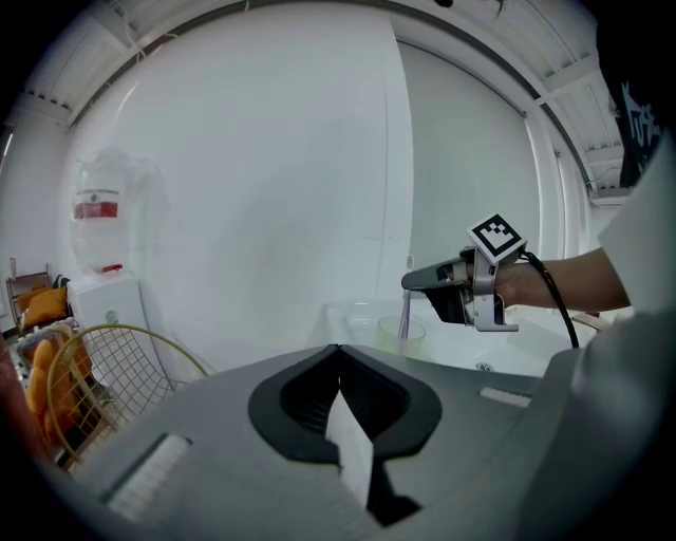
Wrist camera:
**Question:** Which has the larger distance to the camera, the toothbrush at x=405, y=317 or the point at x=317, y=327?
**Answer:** the point at x=317, y=327

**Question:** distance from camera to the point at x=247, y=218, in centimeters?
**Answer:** 42.6 cm

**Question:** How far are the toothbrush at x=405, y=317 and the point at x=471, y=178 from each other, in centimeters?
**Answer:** 89.4 cm

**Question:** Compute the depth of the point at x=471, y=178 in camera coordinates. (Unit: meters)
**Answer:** 0.627 m

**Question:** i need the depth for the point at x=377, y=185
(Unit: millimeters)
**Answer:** 441 mm

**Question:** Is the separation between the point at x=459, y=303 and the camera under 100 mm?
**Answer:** no

